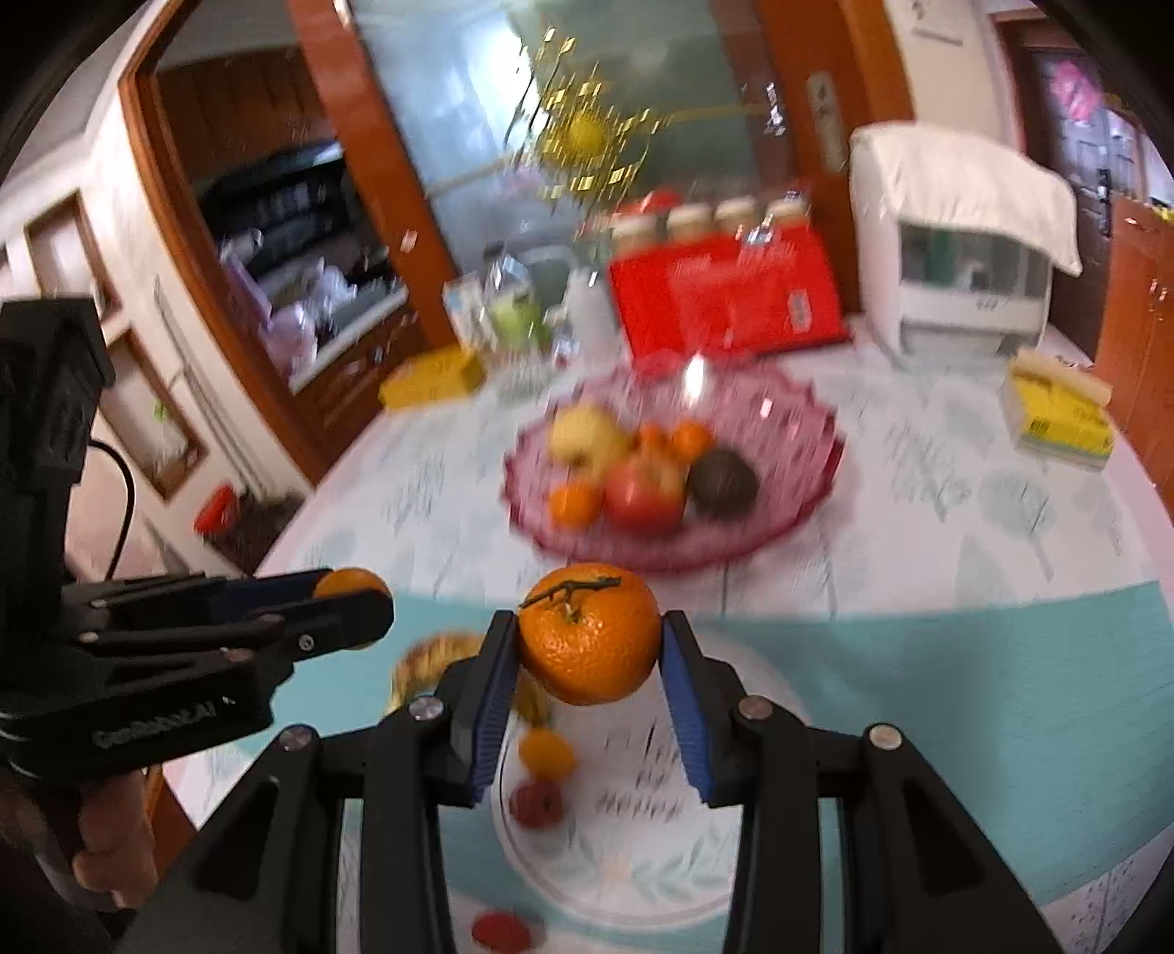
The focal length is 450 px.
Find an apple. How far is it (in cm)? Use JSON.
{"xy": [646, 488], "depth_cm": 33.2}
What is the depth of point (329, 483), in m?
0.626
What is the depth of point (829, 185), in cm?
44.6
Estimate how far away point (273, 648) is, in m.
0.092
